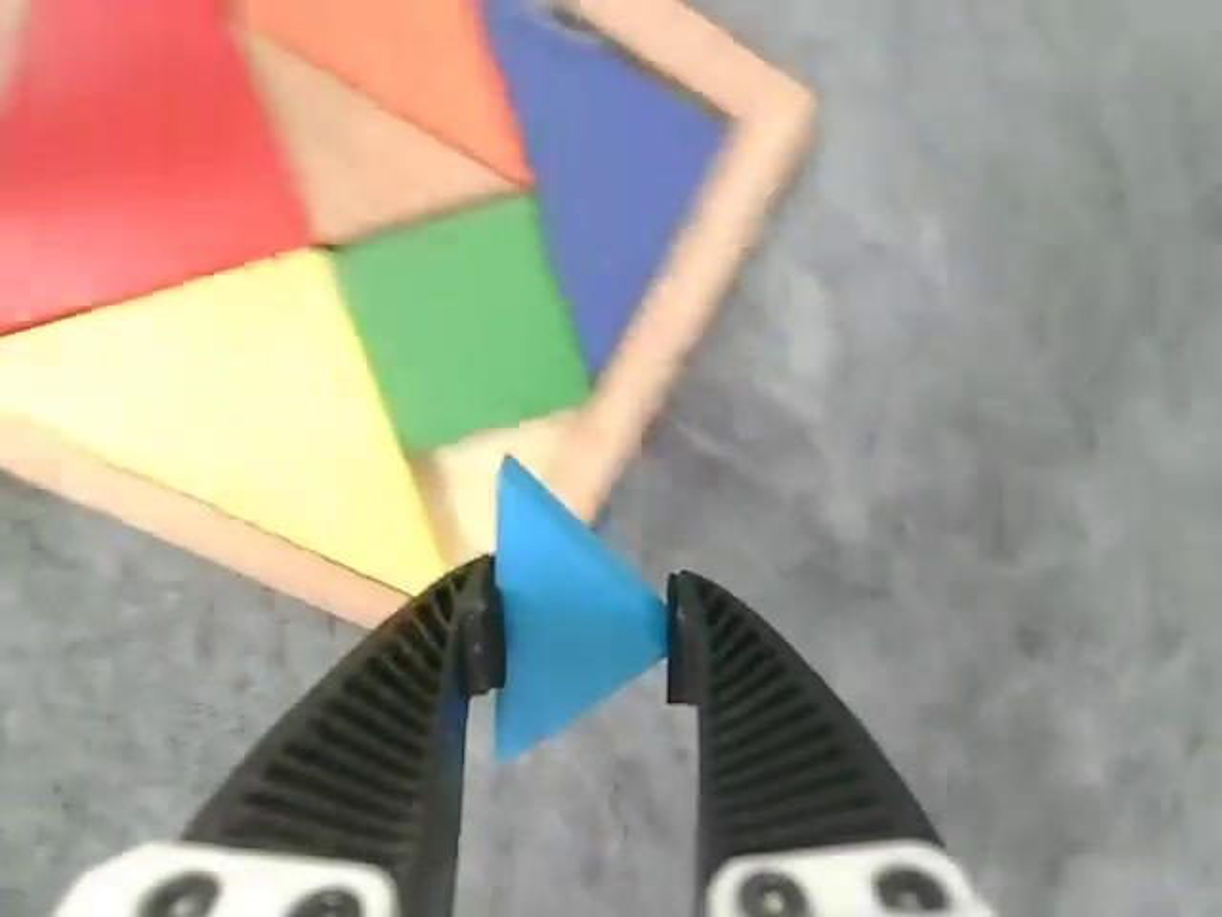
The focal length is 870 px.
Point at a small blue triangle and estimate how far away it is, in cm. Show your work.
Pixel: (583, 621)
Endpoints: (503, 609), (663, 609)
Apparent span = 663 - 503 = 160 px
Real span ≈ 2.3 cm
Distance from the camera = focal length * real span / apparent span = 870 * 2.3 / 160 = 12.5 cm
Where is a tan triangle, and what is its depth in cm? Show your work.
Pixel: (371, 170)
Endpoints: (311, 223), (380, 107)
Apparent span = sqrt((380 - 311)^2 + (223 - 107)^2) = 135 px
Real span ≈ 2.3 cm
Distance from the camera = focal length * real span / apparent span = 870 * 2.3 / 135 = 14.8 cm
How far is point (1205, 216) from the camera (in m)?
0.172
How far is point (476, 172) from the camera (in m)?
0.151
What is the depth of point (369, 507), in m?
0.163
